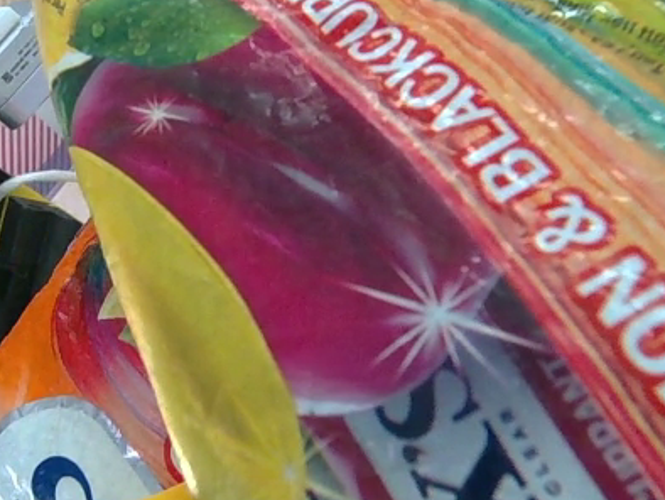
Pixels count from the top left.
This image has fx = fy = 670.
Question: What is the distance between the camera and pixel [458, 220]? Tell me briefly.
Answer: Around 0.062m.

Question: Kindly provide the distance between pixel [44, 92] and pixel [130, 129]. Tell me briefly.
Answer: I get 0.185m.

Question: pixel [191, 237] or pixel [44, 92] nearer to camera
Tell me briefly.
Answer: The closer one is pixel [191, 237].

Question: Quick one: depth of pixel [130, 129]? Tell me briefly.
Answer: Roughly 0.075m from the viewpoint.

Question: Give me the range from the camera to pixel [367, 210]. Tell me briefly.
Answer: Somewhere near 0.064m.

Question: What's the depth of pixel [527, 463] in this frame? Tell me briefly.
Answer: Roughly 0.053m.

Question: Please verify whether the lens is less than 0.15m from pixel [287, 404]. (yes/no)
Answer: Yes.

